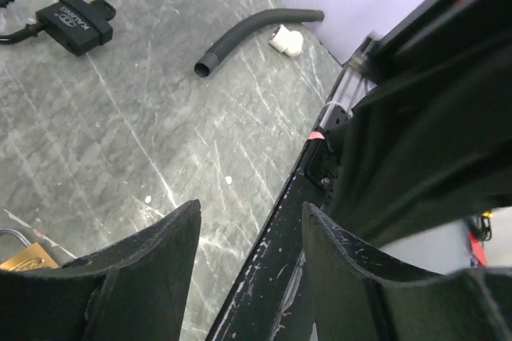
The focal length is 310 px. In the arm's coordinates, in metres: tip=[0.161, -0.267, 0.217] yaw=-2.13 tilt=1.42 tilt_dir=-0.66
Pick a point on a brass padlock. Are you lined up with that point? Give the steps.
Brass padlock: pixel (32, 258)
Going straight down, the gripper lands at: (250, 208)
Gap right in the image ≈ -0.088 m
Gap up in the image ≈ -0.002 m
Image right, in the arm's axes = (cos(yaw), sin(yaw)) = (cos(-2.13), sin(-2.13)) = (-0.531, -0.848)
Image up, in the arm's axes = (-sin(yaw), cos(yaw)) = (0.848, -0.531)
Move = gap right × image right + gap up × image up = -0.088 × (-0.531, -0.848) + (-0.002) × (0.848, -0.531) = (0.045, 0.076) m
Goal = tip + move = (0.161, -0.267) + (0.045, 0.076) = (0.206, -0.191) m
Length of the move = √(0.045² + 0.076²) = 0.088 m
Lined up (within 0.02 m)? 0.088 ≥ 0.02, so no
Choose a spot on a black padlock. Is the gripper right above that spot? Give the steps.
Black padlock: pixel (72, 19)
Going straight down, the gripper lands at: (250, 208)
Gap right in the image ≈ -0.129 m
Gap up in the image ≈ 0.236 m
Image right, in the arm's axes = (cos(yaw), sin(yaw)) = (cos(-2.13), sin(-2.13)) = (-0.531, -0.848)
Image up, in the arm's axes = (-sin(yaw), cos(yaw)) = (0.848, -0.531)
Move = gap right × image right + gap up × image up = -0.129 × (-0.531, -0.848) + 0.236 × (0.848, -0.531) = (0.269, -0.016) m
Goal = tip + move = (0.161, -0.267) + (0.269, -0.016) = (0.430, -0.283) m
Length of the move = √(0.269² + (-0.016)²) = 0.269 m
Lined up (within 0.02 m)? 0.269 ≥ 0.02, so no
